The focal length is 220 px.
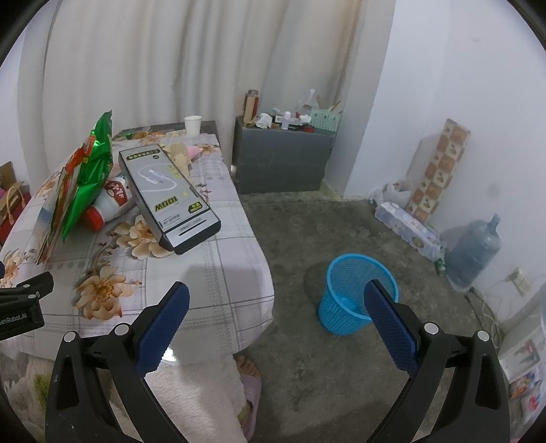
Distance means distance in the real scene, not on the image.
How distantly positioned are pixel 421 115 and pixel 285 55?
1.007 meters

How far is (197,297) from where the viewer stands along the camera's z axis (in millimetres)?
237

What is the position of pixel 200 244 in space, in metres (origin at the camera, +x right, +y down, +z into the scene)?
(-0.104, 0.033, 0.298)

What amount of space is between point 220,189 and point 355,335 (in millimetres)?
670

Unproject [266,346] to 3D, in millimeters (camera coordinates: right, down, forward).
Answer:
(-24, 399, 602)

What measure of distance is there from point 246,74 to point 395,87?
0.904 meters

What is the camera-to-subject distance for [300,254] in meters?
0.944

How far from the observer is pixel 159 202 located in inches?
10.38

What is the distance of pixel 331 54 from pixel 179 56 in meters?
0.966

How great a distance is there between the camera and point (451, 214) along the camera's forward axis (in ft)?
3.503

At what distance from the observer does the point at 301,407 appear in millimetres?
450

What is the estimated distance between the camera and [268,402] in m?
0.455

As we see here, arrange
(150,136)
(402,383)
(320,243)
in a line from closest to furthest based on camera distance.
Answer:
(402,383) → (150,136) → (320,243)

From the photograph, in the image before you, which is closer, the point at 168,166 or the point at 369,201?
the point at 168,166

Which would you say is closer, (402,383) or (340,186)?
(402,383)

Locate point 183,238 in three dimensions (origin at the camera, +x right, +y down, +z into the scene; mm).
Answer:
(-111, 21, 252)

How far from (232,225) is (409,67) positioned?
139.1 cm

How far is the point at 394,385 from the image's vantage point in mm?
495

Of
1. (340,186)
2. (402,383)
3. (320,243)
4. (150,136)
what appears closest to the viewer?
(402,383)

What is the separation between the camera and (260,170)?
1196 millimetres

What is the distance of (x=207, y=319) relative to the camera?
8.64 inches

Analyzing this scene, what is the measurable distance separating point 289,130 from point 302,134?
7.6 cm

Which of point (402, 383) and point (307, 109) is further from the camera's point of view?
point (307, 109)
